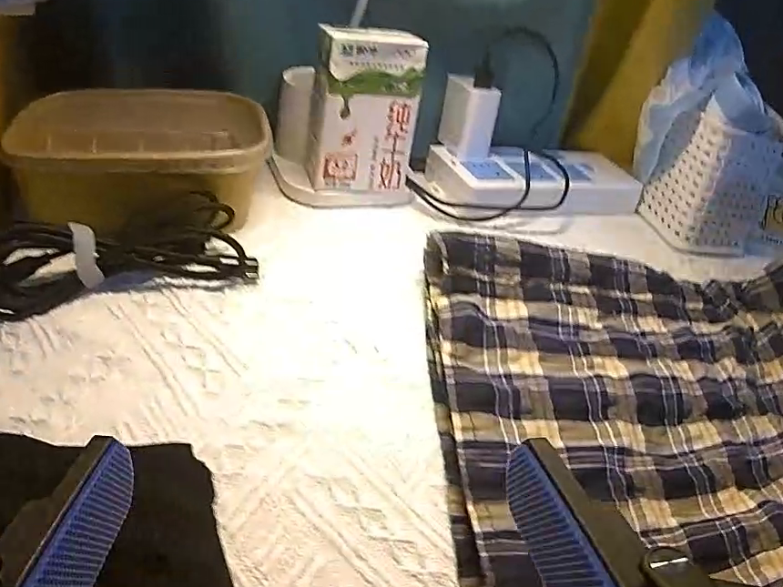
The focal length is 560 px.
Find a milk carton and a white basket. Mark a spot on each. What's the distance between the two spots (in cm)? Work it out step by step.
Milk carton: pixel (371, 71), depth ≈ 32.5 cm
White basket: pixel (706, 189), depth ≈ 35.9 cm
Gap across the image ≈ 27.6 cm
Depth gap = 35.9 - 32.5 = 3.4 cm
Distance = √(gap across the image² + depth gap²) = √(27.6² + 3.4²) = 27.8 cm
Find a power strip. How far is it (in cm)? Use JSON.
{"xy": [493, 181], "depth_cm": 38.4}
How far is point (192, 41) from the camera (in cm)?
36.2
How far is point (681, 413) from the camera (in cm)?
24.0
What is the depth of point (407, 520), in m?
0.198
